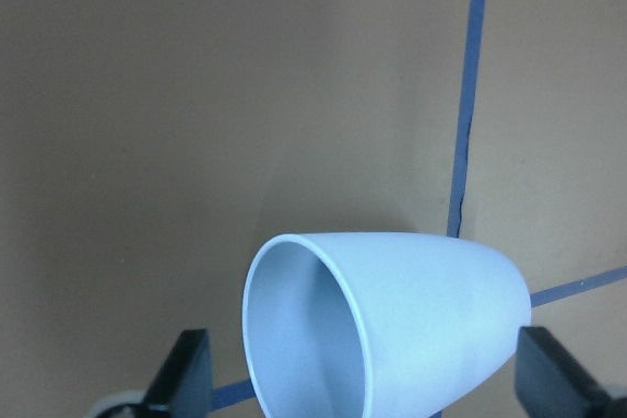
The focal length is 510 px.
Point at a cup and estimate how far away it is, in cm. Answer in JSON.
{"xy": [374, 327], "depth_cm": 15.0}
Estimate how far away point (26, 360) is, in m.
0.178
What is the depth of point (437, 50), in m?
0.236
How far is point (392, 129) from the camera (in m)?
0.234
